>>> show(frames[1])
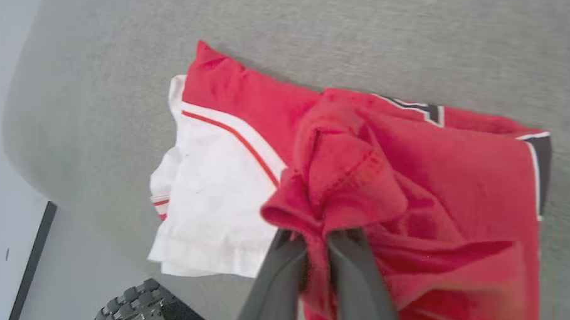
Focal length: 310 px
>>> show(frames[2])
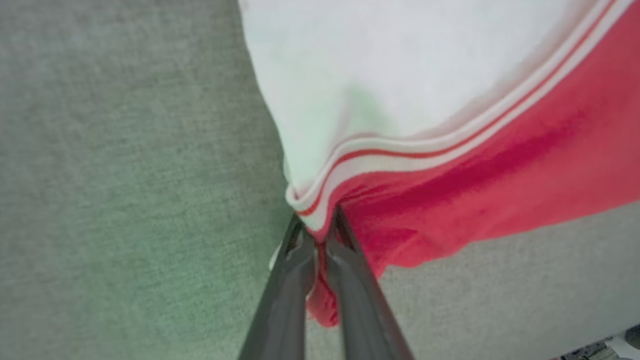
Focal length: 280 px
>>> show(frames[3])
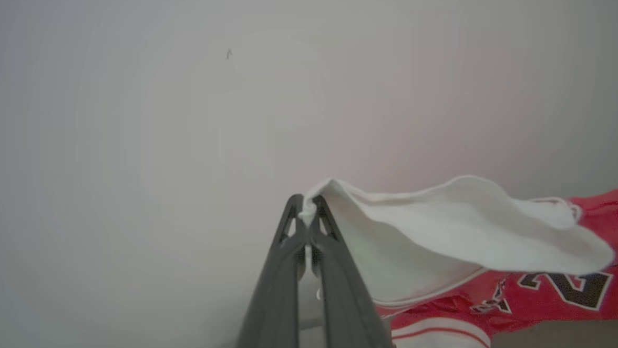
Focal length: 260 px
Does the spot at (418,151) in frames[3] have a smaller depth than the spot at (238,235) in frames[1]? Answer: nope
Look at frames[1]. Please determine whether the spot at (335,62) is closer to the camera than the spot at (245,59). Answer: yep
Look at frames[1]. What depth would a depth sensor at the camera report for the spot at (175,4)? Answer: 313 mm
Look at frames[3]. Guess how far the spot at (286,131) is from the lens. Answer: 392 mm
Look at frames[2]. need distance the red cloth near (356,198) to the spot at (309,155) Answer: 22 mm
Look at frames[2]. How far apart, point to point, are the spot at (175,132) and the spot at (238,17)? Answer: 36 mm
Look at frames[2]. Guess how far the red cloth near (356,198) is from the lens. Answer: 88 mm
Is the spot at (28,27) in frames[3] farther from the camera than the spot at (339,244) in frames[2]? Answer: yep
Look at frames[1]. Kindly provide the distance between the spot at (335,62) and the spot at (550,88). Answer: 131 mm
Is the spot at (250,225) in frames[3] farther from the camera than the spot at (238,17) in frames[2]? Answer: yep
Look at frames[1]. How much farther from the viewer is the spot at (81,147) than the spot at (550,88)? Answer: 210 mm
